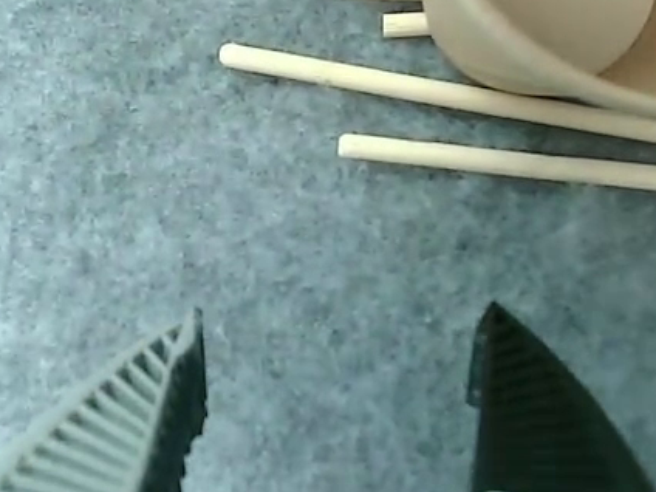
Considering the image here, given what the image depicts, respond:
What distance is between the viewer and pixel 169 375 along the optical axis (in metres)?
0.108

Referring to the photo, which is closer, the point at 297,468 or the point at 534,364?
the point at 534,364

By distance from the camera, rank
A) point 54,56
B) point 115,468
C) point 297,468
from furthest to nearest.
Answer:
1. point 54,56
2. point 297,468
3. point 115,468

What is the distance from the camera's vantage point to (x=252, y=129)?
17.0 centimetres

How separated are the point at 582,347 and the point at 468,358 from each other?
2.5 cm

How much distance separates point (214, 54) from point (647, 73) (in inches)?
3.88

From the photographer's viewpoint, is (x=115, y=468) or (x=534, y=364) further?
(x=534, y=364)

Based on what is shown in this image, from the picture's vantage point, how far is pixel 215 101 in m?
0.172

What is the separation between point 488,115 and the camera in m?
0.170

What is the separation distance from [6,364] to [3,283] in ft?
0.063

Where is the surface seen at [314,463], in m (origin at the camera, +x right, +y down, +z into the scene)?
(-0.003, 0.047, 0.155)

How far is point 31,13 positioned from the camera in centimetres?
17.9

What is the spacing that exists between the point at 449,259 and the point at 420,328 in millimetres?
17

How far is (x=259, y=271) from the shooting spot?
0.163m

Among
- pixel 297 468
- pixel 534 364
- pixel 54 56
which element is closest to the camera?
pixel 534 364

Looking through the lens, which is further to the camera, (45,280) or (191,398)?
(45,280)

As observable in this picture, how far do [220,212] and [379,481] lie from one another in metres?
0.070

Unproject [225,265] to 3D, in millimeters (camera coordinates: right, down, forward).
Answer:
(-24, 5, 164)

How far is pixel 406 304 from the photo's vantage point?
161 millimetres

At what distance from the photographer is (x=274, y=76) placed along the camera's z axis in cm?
17.3

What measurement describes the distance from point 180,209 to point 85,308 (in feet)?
0.105

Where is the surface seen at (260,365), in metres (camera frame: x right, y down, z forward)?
(-0.015, 0.027, 0.159)

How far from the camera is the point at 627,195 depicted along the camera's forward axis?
0.541 ft
